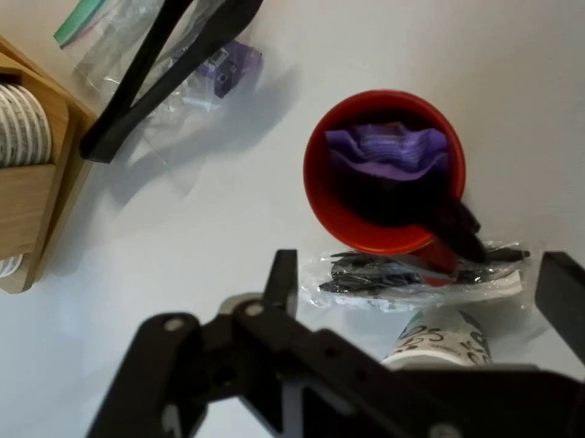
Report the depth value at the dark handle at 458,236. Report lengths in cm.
22.5
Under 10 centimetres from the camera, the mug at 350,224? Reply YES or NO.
NO.
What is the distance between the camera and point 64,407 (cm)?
55.1
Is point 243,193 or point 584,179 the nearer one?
point 584,179
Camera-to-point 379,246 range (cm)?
25.0
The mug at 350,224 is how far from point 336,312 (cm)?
13.8
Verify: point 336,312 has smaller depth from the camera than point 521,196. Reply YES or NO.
NO.
